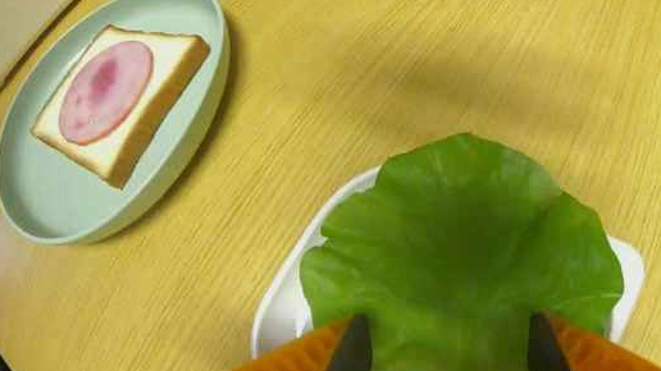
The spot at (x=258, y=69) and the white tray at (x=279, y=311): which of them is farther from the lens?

the spot at (x=258, y=69)

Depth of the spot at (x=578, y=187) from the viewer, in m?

~0.173 m

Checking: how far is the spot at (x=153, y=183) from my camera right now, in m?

~0.214 m

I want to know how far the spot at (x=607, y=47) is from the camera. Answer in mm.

~199 mm

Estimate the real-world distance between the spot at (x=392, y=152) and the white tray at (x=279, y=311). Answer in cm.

~10.7 cm

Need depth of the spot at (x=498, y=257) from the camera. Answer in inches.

~5.6 in

